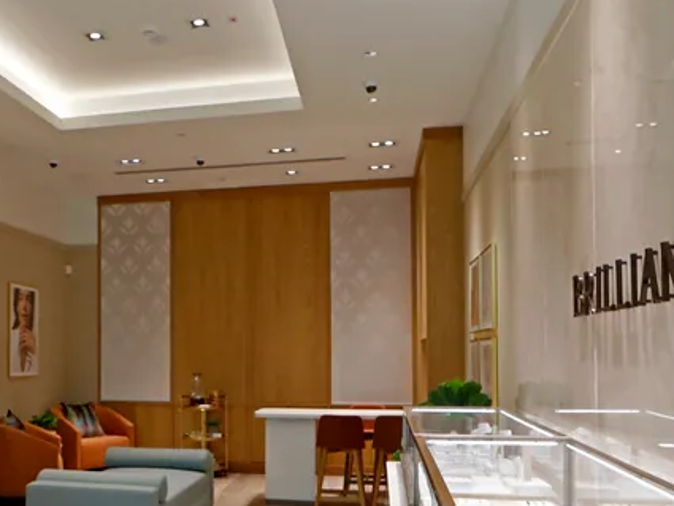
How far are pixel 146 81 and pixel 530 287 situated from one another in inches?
175

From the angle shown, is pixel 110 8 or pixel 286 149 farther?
pixel 286 149

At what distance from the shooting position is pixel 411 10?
536 centimetres

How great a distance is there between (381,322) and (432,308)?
253 centimetres

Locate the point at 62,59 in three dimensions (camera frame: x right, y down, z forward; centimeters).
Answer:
(-239, -166, 684)

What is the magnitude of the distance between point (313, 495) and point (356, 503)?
0.46m

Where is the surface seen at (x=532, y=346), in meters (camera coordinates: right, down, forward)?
(0.97, 0.51, 4.48)

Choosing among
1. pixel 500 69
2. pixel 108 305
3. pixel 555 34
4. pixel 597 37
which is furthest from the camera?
pixel 108 305

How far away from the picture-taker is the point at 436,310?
7809 millimetres

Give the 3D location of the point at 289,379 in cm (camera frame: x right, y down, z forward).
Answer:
(-66, 166, 1037)

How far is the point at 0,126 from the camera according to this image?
732 centimetres

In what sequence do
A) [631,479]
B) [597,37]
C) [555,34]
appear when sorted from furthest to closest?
[555,34], [597,37], [631,479]

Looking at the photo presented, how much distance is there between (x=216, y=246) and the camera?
10682mm

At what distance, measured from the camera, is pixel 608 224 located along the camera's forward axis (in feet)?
9.94

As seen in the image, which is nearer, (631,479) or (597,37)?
(631,479)

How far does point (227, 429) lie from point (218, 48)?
5264mm

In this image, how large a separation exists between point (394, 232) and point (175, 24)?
4875 mm

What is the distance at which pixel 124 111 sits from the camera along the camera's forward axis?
765 cm

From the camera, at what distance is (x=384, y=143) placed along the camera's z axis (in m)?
8.69

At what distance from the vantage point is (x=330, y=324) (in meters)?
10.4

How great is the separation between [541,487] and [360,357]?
777 cm

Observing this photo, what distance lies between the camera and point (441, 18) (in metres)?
5.51

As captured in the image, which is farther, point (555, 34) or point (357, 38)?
point (357, 38)
